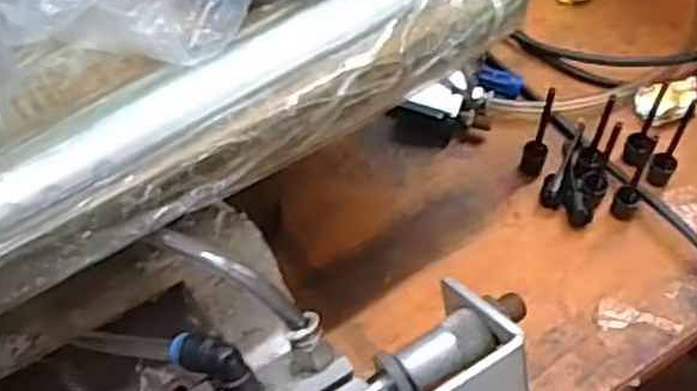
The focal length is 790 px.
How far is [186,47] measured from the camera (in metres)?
0.31

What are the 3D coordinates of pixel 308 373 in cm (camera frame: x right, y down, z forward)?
(-1.5, 7.0, 30.0)

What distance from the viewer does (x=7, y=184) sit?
277 millimetres

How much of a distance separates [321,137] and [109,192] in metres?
0.09

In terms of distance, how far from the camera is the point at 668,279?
427 mm

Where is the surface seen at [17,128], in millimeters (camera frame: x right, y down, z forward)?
(-129, -25, 314)

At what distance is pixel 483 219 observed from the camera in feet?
1.49

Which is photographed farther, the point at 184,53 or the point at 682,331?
the point at 682,331

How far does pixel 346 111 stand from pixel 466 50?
0.07 metres

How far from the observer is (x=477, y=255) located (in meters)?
0.44

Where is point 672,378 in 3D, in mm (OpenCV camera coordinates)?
(372, 211, 880)

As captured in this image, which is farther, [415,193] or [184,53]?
[415,193]

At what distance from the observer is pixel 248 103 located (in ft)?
1.02

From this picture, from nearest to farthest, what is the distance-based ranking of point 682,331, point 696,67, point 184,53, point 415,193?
point 184,53
point 682,331
point 415,193
point 696,67

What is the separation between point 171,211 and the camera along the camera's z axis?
11.89 inches

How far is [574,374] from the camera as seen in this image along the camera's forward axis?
1.295 feet

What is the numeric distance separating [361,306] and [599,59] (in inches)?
9.78

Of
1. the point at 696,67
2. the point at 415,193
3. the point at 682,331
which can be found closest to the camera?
the point at 682,331

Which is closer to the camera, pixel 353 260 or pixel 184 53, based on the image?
pixel 184 53

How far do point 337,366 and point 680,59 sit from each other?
0.36m

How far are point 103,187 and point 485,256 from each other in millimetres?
227

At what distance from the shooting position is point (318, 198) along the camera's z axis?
467mm

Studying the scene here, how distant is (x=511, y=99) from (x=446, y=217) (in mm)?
95
